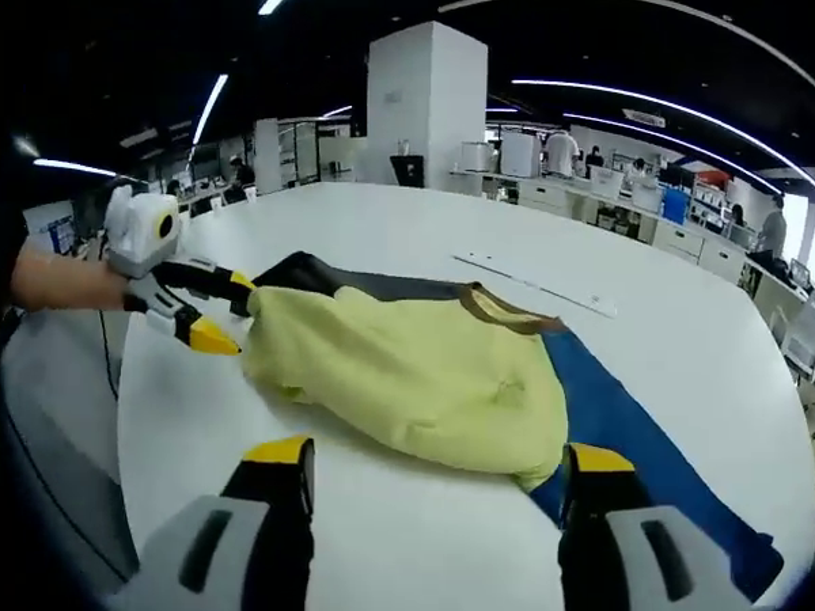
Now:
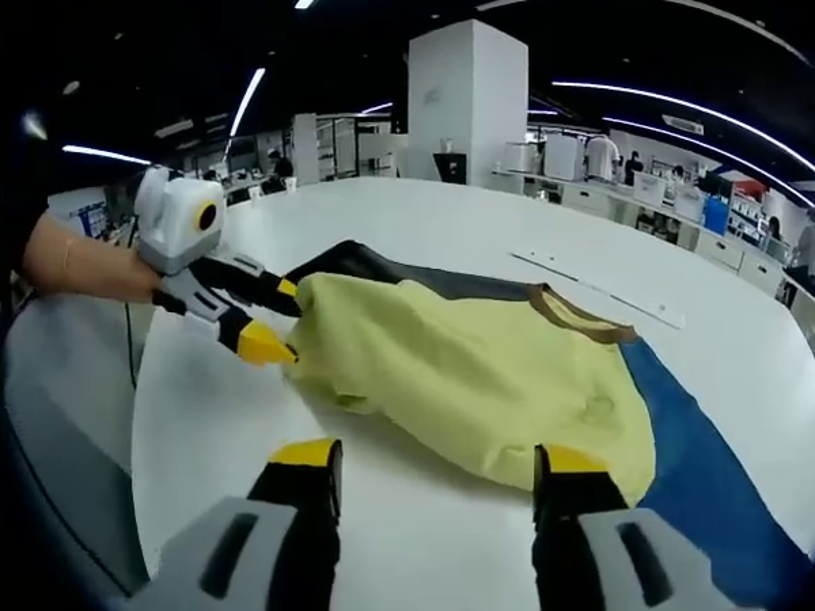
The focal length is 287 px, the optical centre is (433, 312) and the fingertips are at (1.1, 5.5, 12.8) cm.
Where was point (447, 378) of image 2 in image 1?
[375, 371]
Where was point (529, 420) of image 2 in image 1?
[446, 404]
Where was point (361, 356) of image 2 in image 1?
[298, 354]
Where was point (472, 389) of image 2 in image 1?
[396, 380]
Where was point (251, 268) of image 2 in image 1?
[205, 265]
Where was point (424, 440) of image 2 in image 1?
[354, 423]
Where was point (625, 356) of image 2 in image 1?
[547, 345]
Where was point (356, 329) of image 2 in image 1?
[293, 332]
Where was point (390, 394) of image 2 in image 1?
[324, 386]
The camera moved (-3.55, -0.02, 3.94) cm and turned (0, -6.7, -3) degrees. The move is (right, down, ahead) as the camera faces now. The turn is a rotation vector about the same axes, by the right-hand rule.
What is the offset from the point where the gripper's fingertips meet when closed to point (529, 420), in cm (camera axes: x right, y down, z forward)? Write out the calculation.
In image 1: (446, 404)
Lens distortion: too large to triangulate
Depth: about 15.7 cm
Right of the camera: about 5.8 cm
Down from the camera: about 6.5 cm
From the fingertips = (right, down, depth) - fingertips = (5.8, 6.5, 15.7) - (1.1, 5.5, 12.8) = (4.7, 1.0, 2.9) cm
Between the fingers? no
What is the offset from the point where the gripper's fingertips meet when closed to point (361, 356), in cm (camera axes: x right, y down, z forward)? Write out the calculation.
In image 1: (298, 354)
Lens distortion: too large to triangulate
Depth: about 17.8 cm
Right of the camera: about -4.6 cm
Down from the camera: about 2.8 cm
From the fingertips = (right, down, depth) - fingertips = (-4.6, 2.8, 17.8) - (1.1, 5.5, 12.8) = (-5.7, -2.7, 5.0) cm
Between the fingers? no
